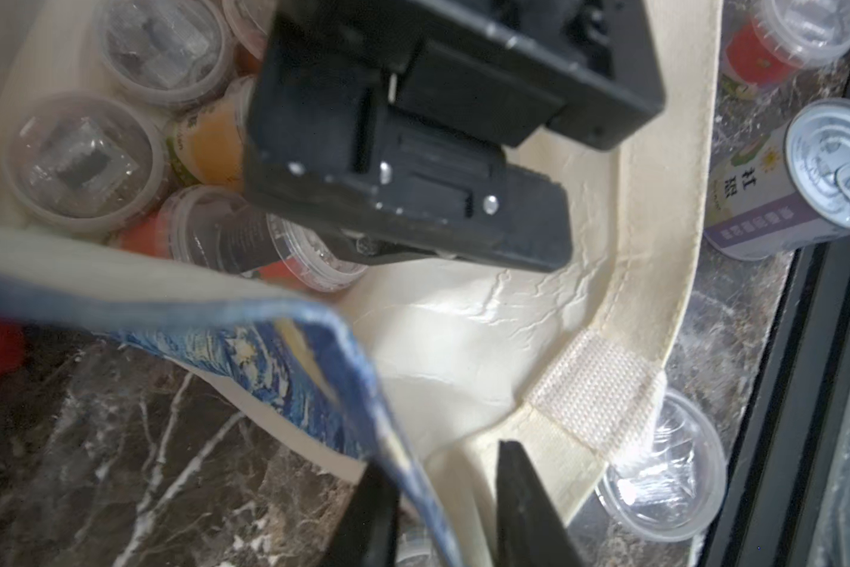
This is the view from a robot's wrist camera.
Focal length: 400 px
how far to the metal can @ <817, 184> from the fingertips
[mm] 259 millimeters
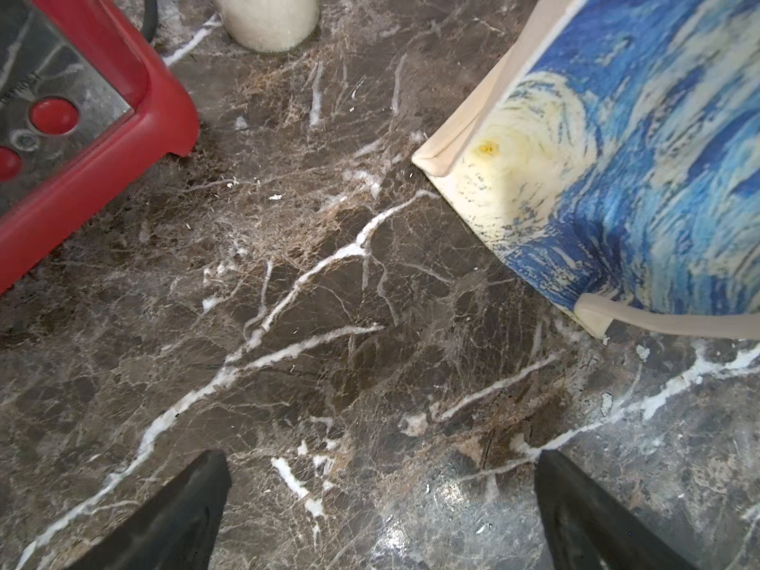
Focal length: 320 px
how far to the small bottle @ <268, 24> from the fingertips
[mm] 223 millimeters
